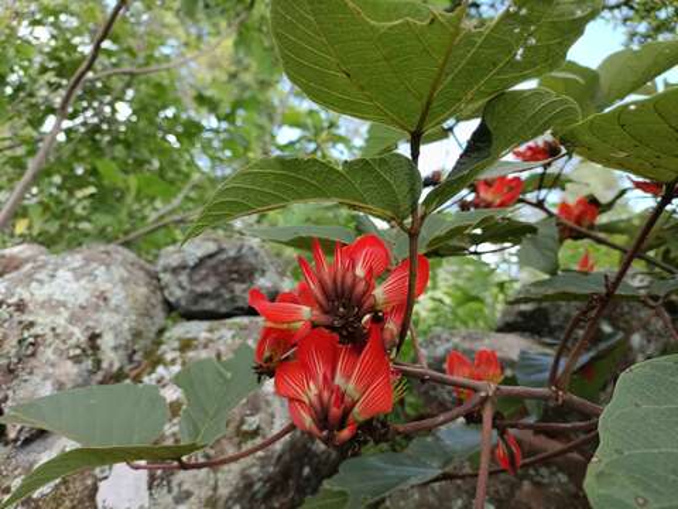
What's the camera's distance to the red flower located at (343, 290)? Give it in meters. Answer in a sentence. The distance between the lens and the red flower located at (343, 290) is 0.375m.
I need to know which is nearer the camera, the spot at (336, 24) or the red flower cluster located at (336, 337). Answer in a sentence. Of the spot at (336, 24) and the red flower cluster located at (336, 337), the lower depth value goes to the spot at (336, 24).
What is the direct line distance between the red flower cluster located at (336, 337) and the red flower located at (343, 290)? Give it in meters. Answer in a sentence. Between the red flower cluster located at (336, 337) and the red flower located at (343, 290), the distance is 0.031m.
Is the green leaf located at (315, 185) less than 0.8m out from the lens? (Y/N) Y
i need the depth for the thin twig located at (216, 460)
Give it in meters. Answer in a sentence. The thin twig located at (216, 460) appears at a camera distance of 0.440m.
